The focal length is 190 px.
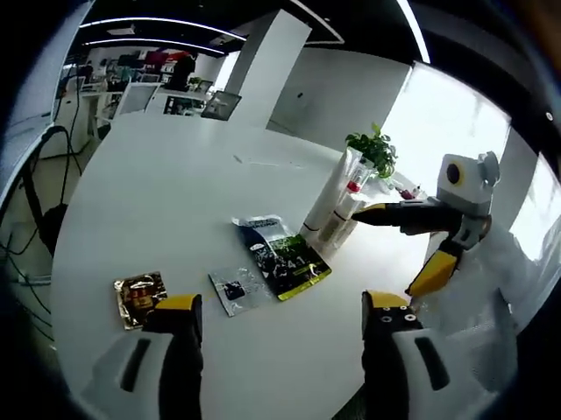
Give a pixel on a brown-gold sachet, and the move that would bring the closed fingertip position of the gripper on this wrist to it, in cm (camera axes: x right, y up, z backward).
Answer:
(138, 297), offset (-15.5, -4.5, -1.2)

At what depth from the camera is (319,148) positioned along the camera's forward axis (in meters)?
1.368

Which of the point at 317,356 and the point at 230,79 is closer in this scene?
the point at 317,356

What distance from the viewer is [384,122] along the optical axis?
7.133 ft

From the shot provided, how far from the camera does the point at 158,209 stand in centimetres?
25.4

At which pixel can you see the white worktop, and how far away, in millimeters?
(175, 175), 348 millimeters

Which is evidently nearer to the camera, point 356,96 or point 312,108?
point 356,96

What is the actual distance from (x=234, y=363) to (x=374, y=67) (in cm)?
346.4

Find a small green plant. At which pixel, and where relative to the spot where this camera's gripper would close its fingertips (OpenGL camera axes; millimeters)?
(375, 149), offset (567, 427, -873)

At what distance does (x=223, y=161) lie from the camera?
49.3 centimetres

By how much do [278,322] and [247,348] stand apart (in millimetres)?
53

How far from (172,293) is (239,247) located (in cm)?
12.5

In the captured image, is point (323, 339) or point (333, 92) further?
point (333, 92)

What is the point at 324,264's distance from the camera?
0.302 meters

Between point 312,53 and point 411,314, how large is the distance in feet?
13.955

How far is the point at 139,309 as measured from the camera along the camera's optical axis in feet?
0.420

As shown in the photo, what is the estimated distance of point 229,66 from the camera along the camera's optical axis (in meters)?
4.222

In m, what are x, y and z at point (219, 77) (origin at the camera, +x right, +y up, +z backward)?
(-1.996, 4.118, -4.387)

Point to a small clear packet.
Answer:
(237, 290)

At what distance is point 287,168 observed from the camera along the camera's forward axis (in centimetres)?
63.9

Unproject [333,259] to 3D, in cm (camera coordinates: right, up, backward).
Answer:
(9.3, -9.3, -33.1)
